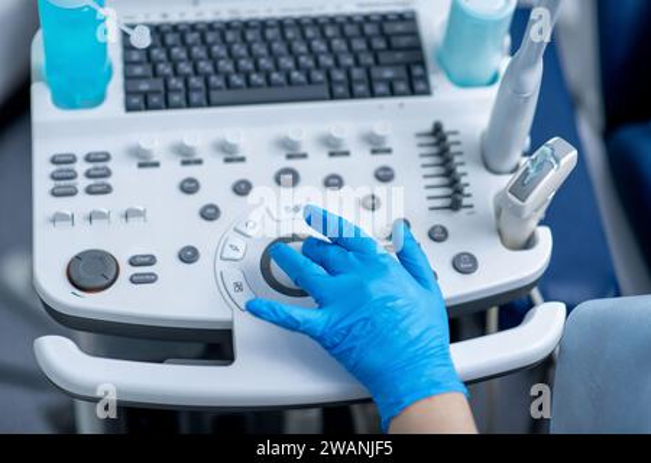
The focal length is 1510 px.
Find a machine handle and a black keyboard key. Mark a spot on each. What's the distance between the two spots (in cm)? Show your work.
Machine handle: at (278, 372), depth ≈ 127.2 cm
Black keyboard key: at (269, 96), depth ≈ 139.2 cm
Difference in the image plane ≈ 24.4 cm
Depth difference = 139.2 − 127.2 = 12.0 cm
Total distance = √(difference in the image plane² + depth difference²) = √(24.4² + 12.0²) = 27.2 cm
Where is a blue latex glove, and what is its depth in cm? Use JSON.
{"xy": [369, 313], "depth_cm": 126.0}
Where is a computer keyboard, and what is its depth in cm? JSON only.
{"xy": [277, 61], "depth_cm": 140.4}
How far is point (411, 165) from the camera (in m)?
1.37
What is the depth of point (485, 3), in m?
1.37
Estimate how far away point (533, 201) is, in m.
1.29
